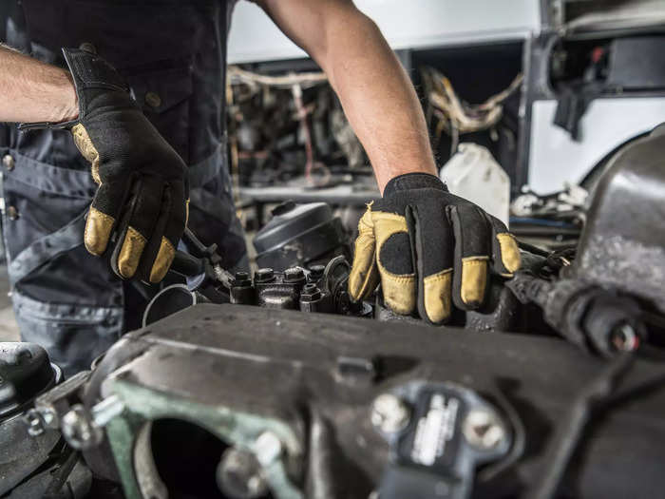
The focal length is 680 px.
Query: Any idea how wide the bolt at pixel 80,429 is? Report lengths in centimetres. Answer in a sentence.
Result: It measures about 2.2 cm.
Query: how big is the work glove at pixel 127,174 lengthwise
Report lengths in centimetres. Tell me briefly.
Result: Probably 22.2 cm.
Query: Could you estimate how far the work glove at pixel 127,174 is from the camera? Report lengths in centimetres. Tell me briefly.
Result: 63.0 cm or so.
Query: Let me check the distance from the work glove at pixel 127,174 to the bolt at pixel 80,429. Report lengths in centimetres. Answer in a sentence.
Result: That's roughly 26.1 cm.
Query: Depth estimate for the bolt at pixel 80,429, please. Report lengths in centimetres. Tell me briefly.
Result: 45.1 cm from the camera.
